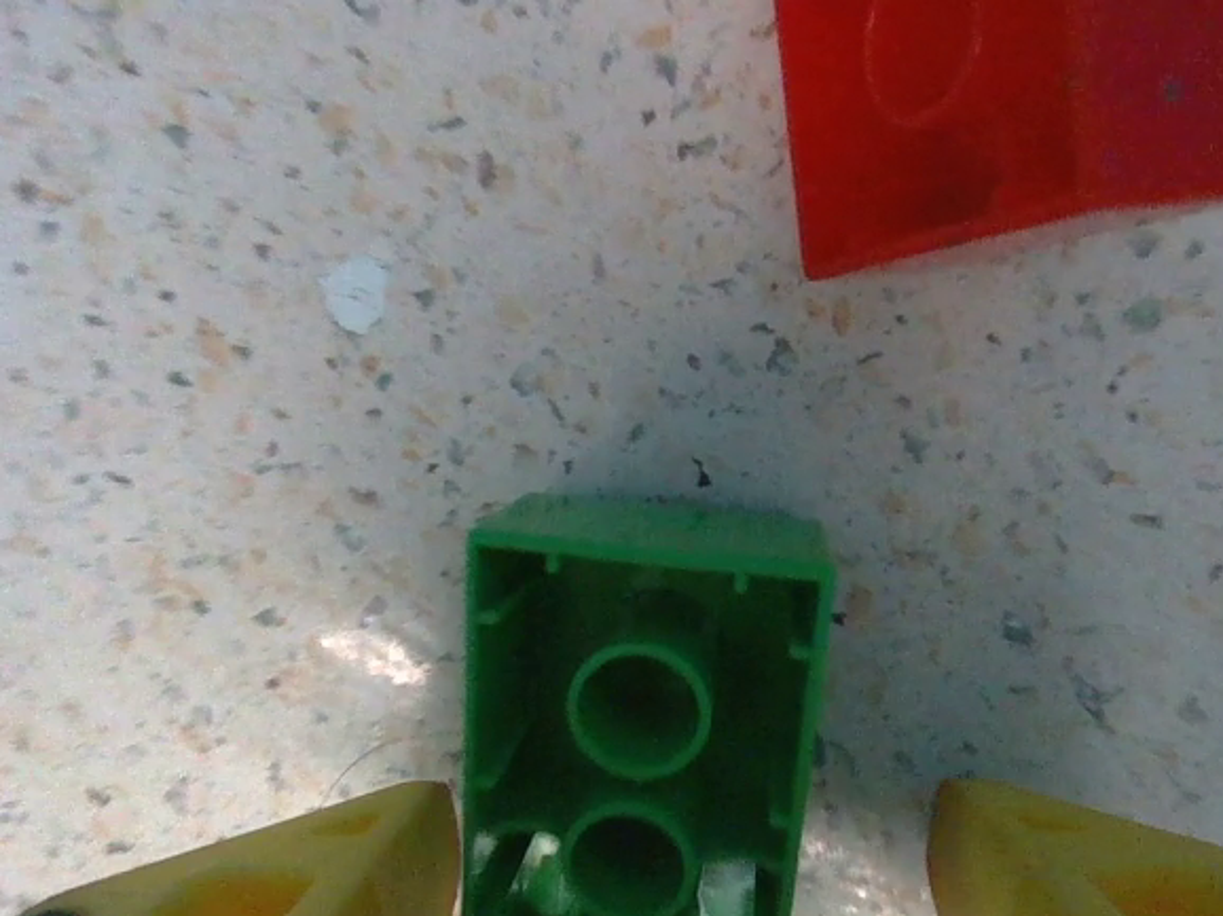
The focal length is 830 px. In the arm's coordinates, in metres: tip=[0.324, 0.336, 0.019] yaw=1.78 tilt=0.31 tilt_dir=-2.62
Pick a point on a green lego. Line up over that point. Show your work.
Green lego: at (646, 639)
Going straight down, the gripper lands at: (692, 823)
Gap right in the image ≈ -0.002 m
Gap up in the image ≈ 0.027 m
Image right, in the arm's axes = (cos(yaw), sin(yaw)) = (cos(1.78), sin(1.78)) = (-0.208, 0.978)
Image up, in the arm's axes = (-sin(yaw), cos(yaw)) = (-0.978, -0.208)
Move = gap right · image right + gap up · image up = -0.002 · (-0.208, 0.978) + 0.027 · (-0.978, -0.208) = (-0.026, -0.008) m
Target = tip + move = (0.324, 0.336) + (-0.026, -0.008) = (0.298, 0.328) m
Length of the move = √((-0.026)² + (-0.008)²) = 0.027 m
Lined up already (within 0.02 m)? 0.027 ≥ 0.02, so no
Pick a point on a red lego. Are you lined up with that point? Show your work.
Red lego: at (957, 121)
Going straight down, the gripper lands at: (692, 823)
Gap right in the image ≈ 0.021 m
Gap up in the image ≈ 0.067 m
Image right, in the arm's axes = (cos(yaw), sin(yaw)) = (cos(1.78), sin(1.78)) = (-0.208, 0.978)
Image up, in the arm's axes = (-sin(yaw), cos(yaw)) = (-0.978, -0.208)
Move = gap right · image right + gap up · image up = 0.021 · (-0.208, 0.978) + 0.067 · (-0.978, -0.208) = (-0.070, 0.007) m
Target = tip + move = (0.324, 0.336) + (-0.070, 0.007) = (0.254, 0.343) m
Length of the move = √((-0.070)² + 0.007²) = 0.070 m
Lined up (within 0.02 m)? 0.070 ≥ 0.02, so no
